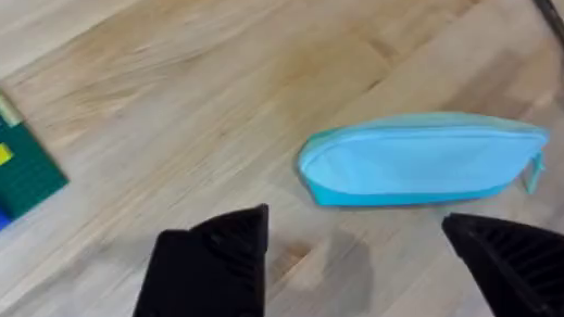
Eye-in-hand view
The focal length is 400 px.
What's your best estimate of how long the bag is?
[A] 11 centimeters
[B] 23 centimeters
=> B
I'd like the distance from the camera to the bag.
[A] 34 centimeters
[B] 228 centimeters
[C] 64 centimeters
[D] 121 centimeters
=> A
